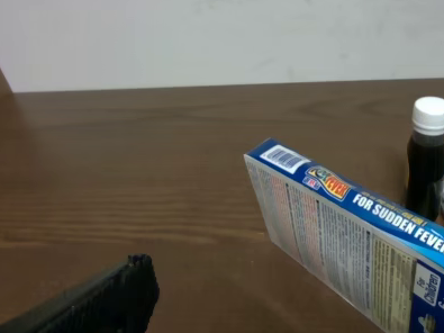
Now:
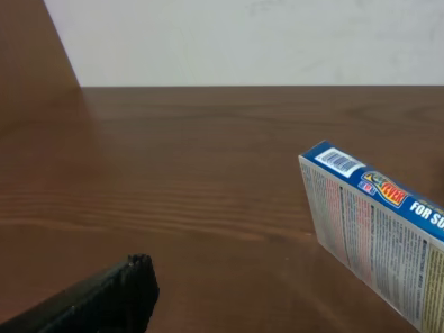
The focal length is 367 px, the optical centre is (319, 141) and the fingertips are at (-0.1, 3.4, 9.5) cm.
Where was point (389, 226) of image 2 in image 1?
[335, 220]
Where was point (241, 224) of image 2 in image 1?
[191, 228]
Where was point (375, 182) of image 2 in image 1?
[319, 177]
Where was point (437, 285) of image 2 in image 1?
[383, 274]
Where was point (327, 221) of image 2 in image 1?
[277, 218]
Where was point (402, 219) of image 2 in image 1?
[346, 212]
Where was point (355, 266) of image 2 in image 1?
[307, 261]
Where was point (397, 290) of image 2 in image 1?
[347, 283]
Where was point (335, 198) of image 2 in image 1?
[282, 195]
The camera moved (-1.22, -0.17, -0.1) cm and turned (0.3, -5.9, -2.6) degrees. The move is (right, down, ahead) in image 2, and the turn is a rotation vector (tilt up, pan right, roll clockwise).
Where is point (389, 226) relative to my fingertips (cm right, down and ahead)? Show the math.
Match in image 1: (335, 220)
Lens distortion: small
With the camera's turn undone = (335, 220) rotated by (-0.3, 5.9, 2.6) degrees = (369, 224)
Shift in x = 369 - 389 = -20 px
Pixels from centre = 369 - 319 = 50 px
Depth = (focal length * move right - pixels from centre * move ahead) / shift = (367 * (-1.22) - 50 * (-0.1)) / (-20) = (-447.74 - (-5)) / (-20) = -442.74 / (-20) = 22.1 cm
Right of the camera = (x - centre x) * depth / focal length = (389 - 319) * 22.1 / 367 = 4.2 cm
Down from the camera = (y - centre y) * depth / focal length = (226 - 141) * 22.1 / 367 = 5.1 cm
Offset = (right, down, depth) - fingertips = (4.2, 5.1, 22.1) - (-0.1, 3.4, 9.5) = (4.3, 1.7, 12.6) cm
Would closing now pinch that exact spot? no
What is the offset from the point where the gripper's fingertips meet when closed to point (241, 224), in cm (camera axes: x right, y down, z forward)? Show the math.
Match in image 1: (191, 228)
Lens distortion: small
With the camera's turn undone = (191, 228) rotated by (-0.3, 5.9, 2.6) degrees = (228, 222)
Shift in x = 228 - 241 = -13 px
Pixels from centre = 228 - 319 = -91 px
Depth = (focal length * move right - pixels from centre * move ahead) / shift = (367 * (-1.22) - (-91) * (-0.1)) / (-13) = (-447.74 - 9.1) / (-13) = -456.84 / (-13) = 35.1 cm
Right of the camera = (x - centre x) * depth / focal length = (241 - 319) * 35.1 / 367 = -7.5 cm
Down from the camera = (y - centre y) * depth / focal length = (224 - 141) * 35.1 / 367 = 7.9 cm
Offset = (right, down, depth) - fingertips = (-7.5, 7.9, 35.1) - (-0.1, 3.4, 9.5) = (-7.4, 4.5, 25.6) cm
Would closing now pinch that exact spot? no
